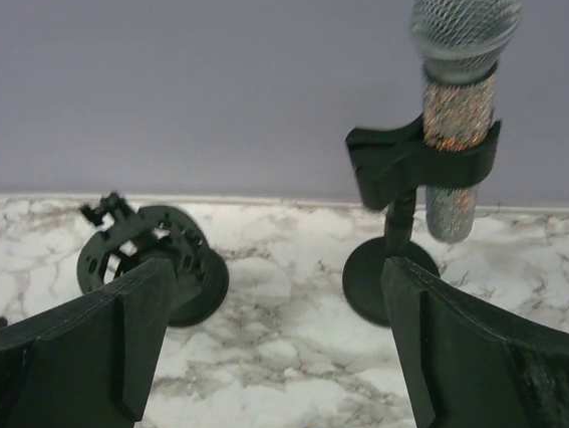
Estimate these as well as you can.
I need the actual distance from the spot at pixel 442,118 to the spot at pixel 389,83, not the on-screen one.
151 millimetres.
The spot at pixel 442,118 — depth?
231 millimetres.
The spot at pixel 389,83 is less than 520 millimetres from camera, true? Yes or no?
Yes.
Find the distance between the spot at pixel 255,171 and the camera.
510 millimetres.
